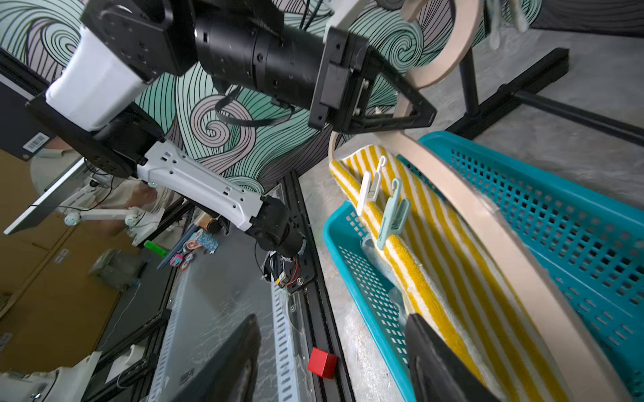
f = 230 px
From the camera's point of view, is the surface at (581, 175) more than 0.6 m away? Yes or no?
no
